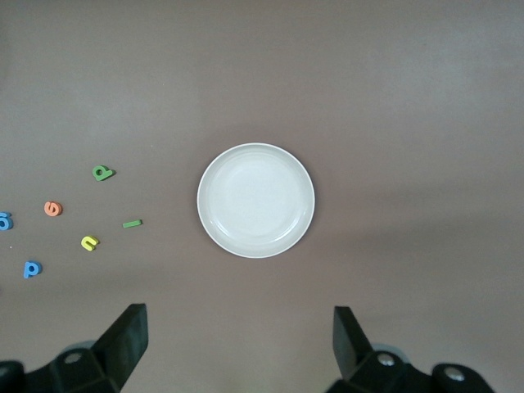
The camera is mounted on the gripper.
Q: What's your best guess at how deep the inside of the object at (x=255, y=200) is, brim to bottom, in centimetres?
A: 1.9 cm
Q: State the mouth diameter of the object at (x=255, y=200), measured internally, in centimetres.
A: 18.7 cm
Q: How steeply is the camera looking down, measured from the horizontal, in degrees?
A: 79 deg
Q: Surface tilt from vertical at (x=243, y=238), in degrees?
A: 72 deg
